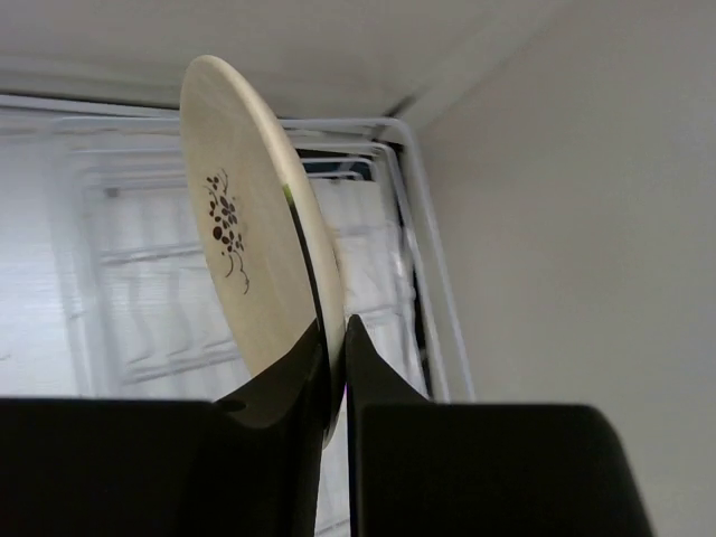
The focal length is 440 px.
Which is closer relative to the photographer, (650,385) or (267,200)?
(267,200)

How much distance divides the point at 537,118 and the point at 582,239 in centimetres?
11.9

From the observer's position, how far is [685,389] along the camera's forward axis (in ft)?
0.985

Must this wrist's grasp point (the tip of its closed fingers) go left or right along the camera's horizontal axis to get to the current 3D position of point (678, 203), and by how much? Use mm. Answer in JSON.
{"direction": "right", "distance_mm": 225}

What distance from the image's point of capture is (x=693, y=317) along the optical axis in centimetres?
29.3

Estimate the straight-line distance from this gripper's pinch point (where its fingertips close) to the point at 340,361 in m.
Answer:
0.032

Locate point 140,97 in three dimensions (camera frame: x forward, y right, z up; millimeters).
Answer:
(424, -213, 173)

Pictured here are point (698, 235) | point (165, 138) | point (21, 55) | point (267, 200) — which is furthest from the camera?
point (165, 138)

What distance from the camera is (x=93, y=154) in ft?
1.341

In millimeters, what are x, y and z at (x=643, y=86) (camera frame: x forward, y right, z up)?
(310, 204, 135)

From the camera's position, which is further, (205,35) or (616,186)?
(205,35)

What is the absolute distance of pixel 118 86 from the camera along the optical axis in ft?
1.320

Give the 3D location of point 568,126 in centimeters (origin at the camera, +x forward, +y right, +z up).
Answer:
(36.4, 17.6, 12.4)

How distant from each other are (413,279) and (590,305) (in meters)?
0.223

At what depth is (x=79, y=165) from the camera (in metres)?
0.402

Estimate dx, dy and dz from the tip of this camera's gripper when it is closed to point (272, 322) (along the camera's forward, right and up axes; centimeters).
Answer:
(5.7, -3.4, -0.6)

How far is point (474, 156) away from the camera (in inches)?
18.38

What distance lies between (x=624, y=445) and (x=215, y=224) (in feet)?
1.135

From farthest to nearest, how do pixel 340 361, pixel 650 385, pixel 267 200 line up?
pixel 650 385
pixel 267 200
pixel 340 361

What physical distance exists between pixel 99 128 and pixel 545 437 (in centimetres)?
48.3

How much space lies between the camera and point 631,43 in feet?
1.034

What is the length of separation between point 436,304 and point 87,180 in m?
0.393

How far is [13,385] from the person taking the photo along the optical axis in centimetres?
35.6

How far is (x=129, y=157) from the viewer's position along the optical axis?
0.422 m

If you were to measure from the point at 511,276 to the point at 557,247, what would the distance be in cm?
6.1

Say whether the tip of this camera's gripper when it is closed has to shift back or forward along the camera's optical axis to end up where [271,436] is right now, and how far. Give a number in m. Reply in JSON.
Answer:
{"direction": "back", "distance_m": 0.099}

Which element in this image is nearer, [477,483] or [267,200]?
[477,483]
